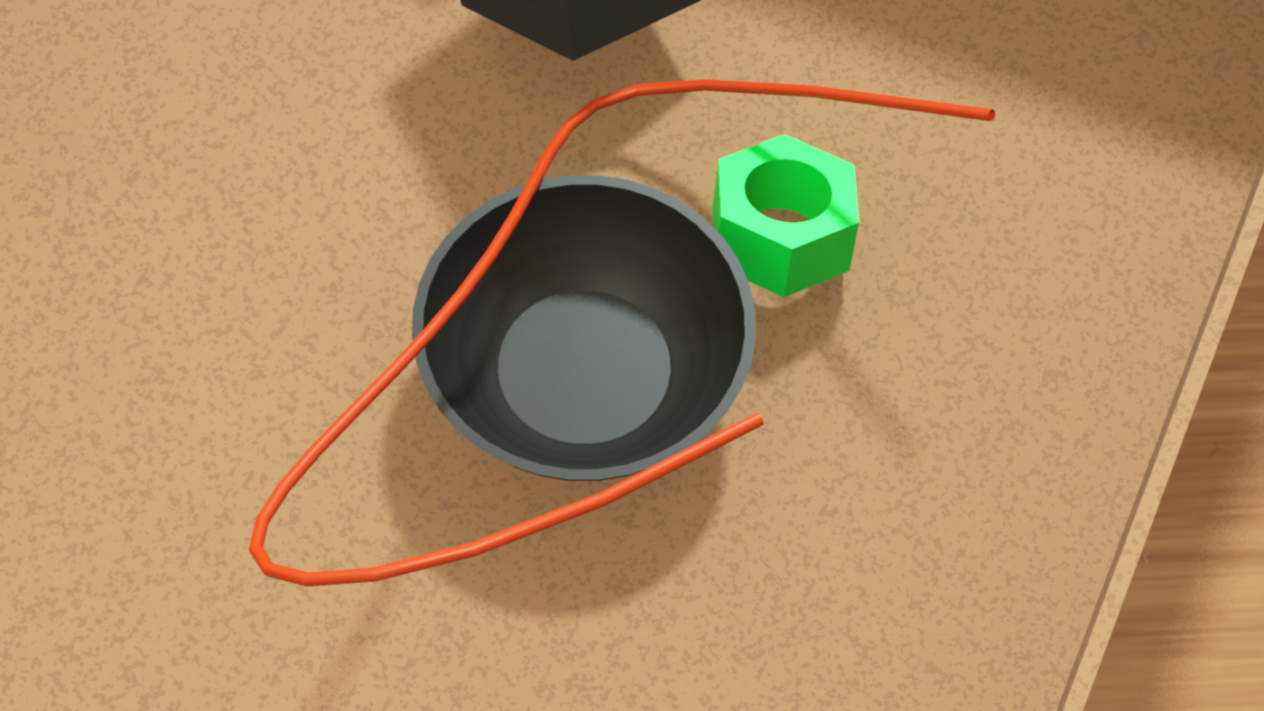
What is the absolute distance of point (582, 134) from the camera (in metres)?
0.859

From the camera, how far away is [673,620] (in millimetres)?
791

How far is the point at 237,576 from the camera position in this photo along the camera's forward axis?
2.608 feet

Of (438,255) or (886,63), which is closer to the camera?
(438,255)

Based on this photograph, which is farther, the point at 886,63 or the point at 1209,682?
the point at 886,63

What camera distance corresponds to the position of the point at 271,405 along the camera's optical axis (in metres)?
0.818

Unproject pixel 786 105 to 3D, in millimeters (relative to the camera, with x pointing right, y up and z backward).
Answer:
(45, 74, -865)

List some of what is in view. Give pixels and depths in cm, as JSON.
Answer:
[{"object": "bowl", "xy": [587, 329], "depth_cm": 82.6}]

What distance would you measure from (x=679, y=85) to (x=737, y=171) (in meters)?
0.033

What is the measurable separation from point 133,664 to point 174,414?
74 millimetres

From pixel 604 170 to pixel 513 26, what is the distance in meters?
0.049

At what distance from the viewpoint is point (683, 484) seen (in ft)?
2.653

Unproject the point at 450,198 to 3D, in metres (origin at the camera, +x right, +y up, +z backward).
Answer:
(-0.052, 0.045, -0.849)

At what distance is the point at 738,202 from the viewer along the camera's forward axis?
2.685 ft

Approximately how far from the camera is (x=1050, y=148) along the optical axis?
85.9 cm

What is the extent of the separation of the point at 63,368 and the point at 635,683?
185 millimetres

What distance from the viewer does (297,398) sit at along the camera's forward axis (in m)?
0.819

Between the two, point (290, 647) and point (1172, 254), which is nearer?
point (290, 647)
